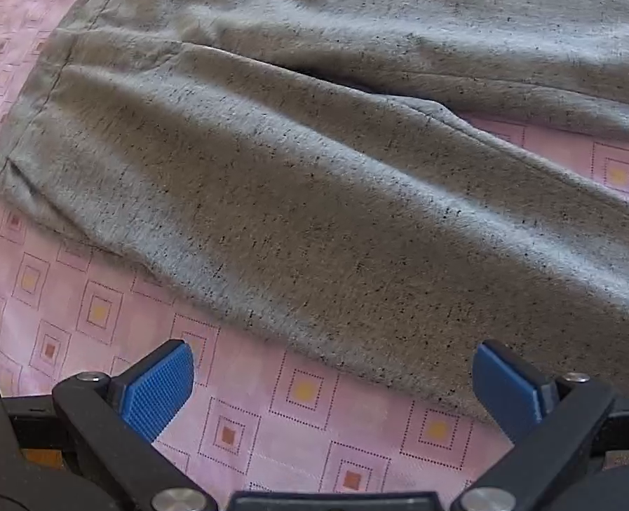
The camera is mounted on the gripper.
(1) how far is the surface at (552, 347) from the surface at (38, 35) in real life
(in inches) A rough figure will do.
Solution: 22
(2) Roughly how far is the surface at (421, 244) from the surface at (515, 241) in the actual scene, in inches? A rough figure will do.
Solution: 2
(3) Check: the surface at (421, 244) nearer than 20 inches to camera? (Y/N)
Solution: Y.
(4) Say how far the surface at (483, 235) is from the surface at (246, 284). (in inches) A rough figure will do.
Solution: 6
(5) Which lies at the greater depth: the surface at (515, 241) or the surface at (38, 35)?
Solution: surface at (38, 35)
(6) Work out how far the surface at (246, 284) is from the camera's viewpoint. (in inches) A rough figure will do.
Solution: 12
